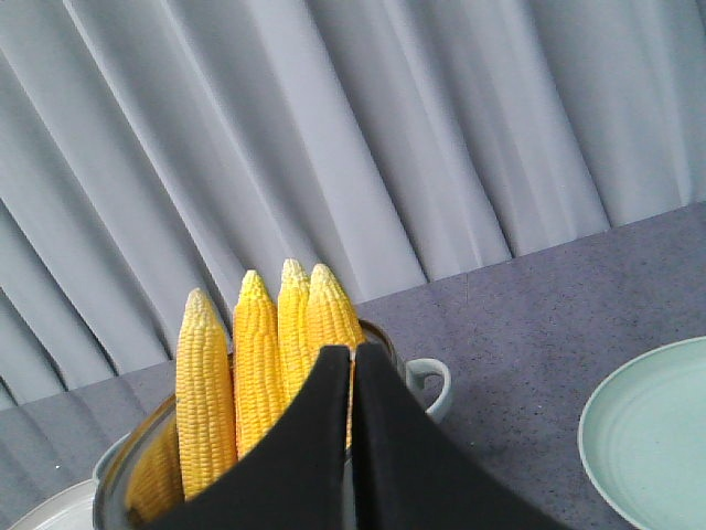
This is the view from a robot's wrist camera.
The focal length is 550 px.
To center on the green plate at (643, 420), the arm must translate right.
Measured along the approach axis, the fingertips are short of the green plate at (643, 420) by 9in.
